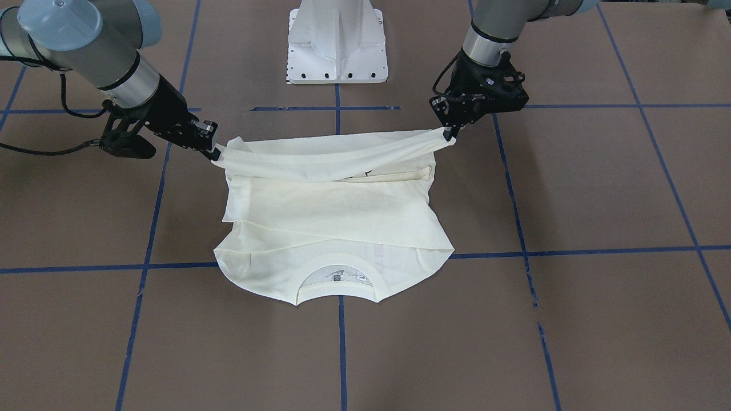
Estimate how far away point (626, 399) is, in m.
0.750
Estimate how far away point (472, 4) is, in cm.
118.3
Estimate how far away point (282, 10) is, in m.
1.129
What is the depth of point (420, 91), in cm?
103.1
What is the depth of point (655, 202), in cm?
92.6
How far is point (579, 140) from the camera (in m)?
0.992
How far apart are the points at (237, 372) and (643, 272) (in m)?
0.863
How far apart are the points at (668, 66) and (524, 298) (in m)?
0.854
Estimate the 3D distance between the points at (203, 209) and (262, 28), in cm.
56.4
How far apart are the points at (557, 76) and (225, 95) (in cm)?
88.6
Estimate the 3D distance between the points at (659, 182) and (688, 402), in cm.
49.0
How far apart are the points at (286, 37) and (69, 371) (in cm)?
90.4
